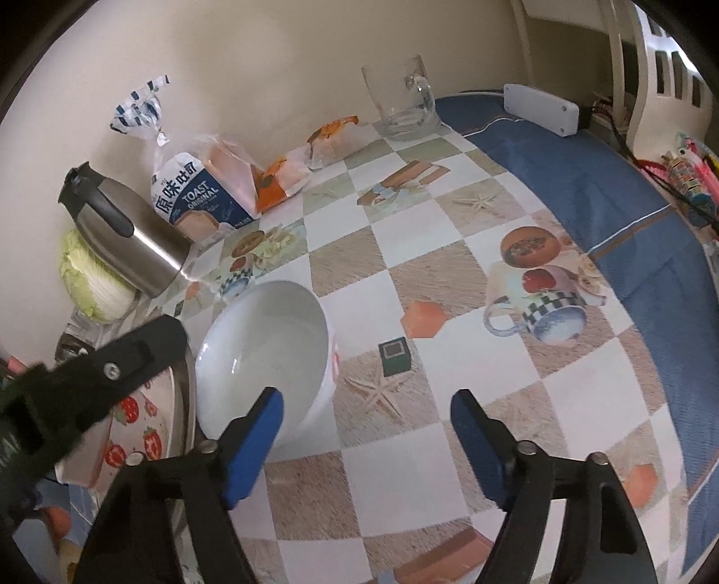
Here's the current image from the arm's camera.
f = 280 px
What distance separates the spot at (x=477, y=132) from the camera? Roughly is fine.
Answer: I'd say 276 millimetres.
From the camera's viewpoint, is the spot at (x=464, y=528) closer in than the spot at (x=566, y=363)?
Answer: yes
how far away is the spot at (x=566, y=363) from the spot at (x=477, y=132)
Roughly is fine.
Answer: My estimate is 302 millimetres.
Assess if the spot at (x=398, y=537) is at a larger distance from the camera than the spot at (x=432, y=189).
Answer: no
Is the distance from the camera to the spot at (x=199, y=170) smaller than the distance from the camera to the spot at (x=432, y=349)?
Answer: no
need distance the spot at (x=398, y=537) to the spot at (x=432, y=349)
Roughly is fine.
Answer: Around 125 millimetres, point to point.
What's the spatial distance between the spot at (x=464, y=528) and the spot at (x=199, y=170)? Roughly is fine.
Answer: It comes to 419 millimetres.
